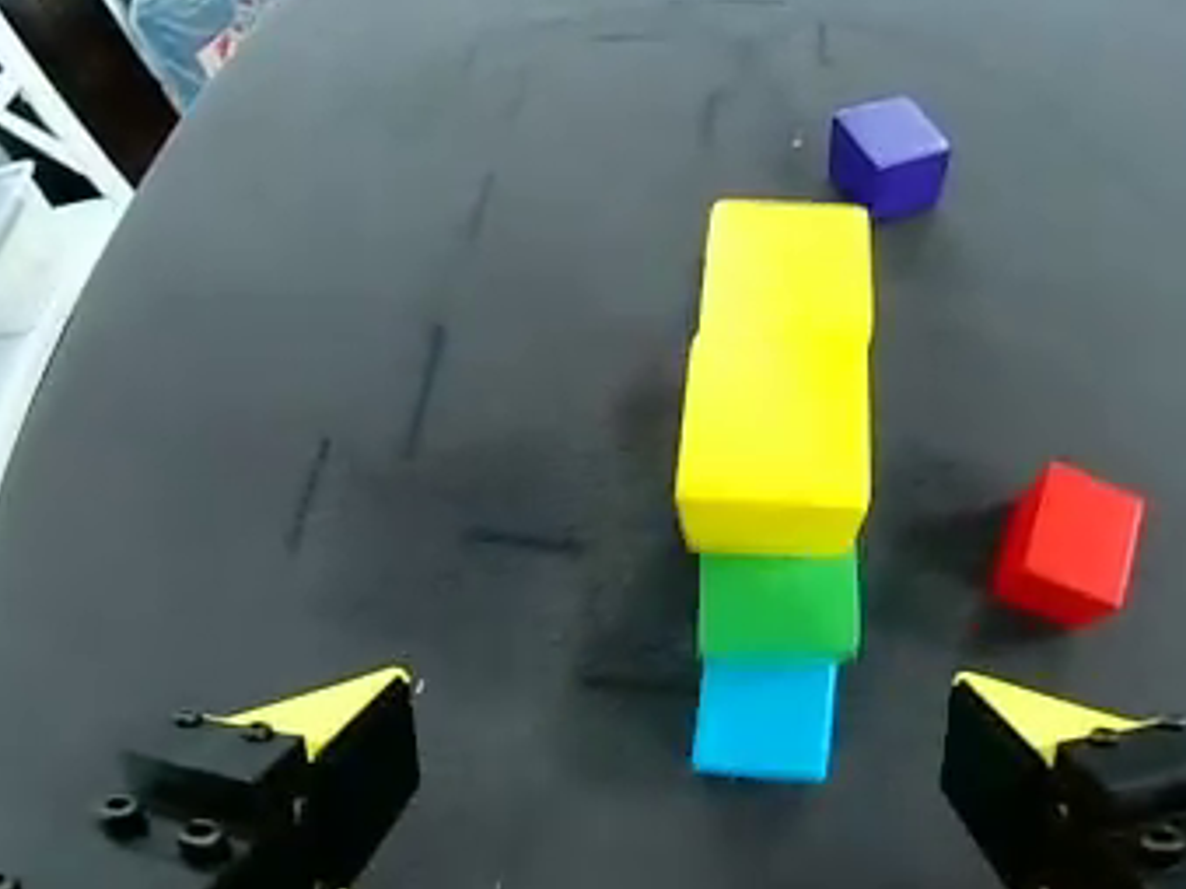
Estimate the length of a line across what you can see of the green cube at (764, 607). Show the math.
Physical size ≈ 3.0 cm
Endpoints: (701, 607), (858, 607)
Size in the image = 858 − 701 = 157 px
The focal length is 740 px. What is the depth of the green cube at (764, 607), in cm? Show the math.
Depth = focal length × physical size ÷ size in the image = 740 × 3.0 ÷ 157 = 14.1 cm
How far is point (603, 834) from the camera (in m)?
0.170
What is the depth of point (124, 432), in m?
0.237
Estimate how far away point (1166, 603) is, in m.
0.181
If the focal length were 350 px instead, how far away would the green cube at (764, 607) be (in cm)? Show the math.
Depth = focal length × physical size ÷ size in the image = 350 × 3.0 ÷ 157 = 6.7 cm
